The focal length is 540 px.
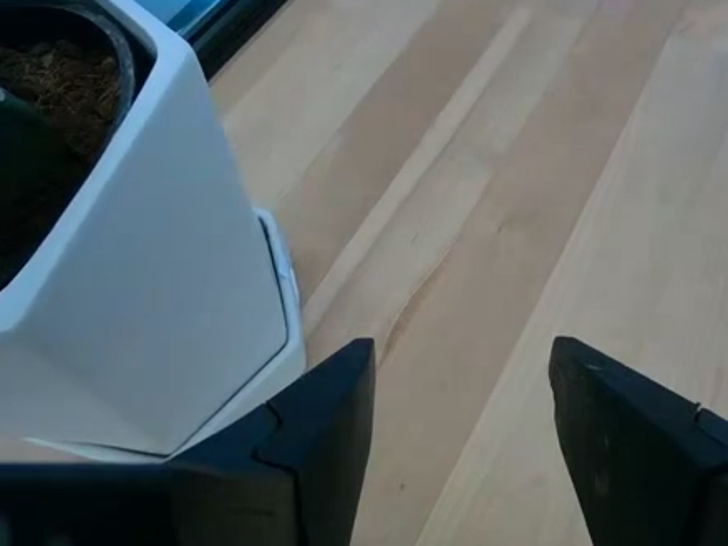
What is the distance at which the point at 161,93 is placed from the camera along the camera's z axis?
12.9cm

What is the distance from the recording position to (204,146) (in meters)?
0.148

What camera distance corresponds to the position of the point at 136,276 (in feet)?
0.441

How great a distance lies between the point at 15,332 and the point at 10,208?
5.5 centimetres

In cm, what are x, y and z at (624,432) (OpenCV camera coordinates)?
(3.7, 2.3, 7.3)

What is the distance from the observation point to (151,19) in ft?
0.467

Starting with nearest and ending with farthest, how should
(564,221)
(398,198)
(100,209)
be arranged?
(100,209) → (564,221) → (398,198)

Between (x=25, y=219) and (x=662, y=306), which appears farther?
(x=662, y=306)

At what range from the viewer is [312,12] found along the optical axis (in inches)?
14.16

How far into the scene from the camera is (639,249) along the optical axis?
0.772 ft

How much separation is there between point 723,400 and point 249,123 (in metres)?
0.276

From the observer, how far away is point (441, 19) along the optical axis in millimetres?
336

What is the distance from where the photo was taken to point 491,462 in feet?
0.668

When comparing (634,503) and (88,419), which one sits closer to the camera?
(634,503)

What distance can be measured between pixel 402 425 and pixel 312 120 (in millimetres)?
182

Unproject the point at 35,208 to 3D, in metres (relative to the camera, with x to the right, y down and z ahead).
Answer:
(-0.087, -0.017, 0.150)

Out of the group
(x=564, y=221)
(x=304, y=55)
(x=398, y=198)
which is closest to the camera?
(x=564, y=221)

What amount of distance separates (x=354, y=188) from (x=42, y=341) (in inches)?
7.42

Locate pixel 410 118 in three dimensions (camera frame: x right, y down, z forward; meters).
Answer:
(0.027, -0.086, 0.299)

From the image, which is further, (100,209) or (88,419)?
(88,419)

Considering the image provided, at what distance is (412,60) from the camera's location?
32.2cm

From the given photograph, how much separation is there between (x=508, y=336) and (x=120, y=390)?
5.88 inches

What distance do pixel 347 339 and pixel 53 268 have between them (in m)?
0.144
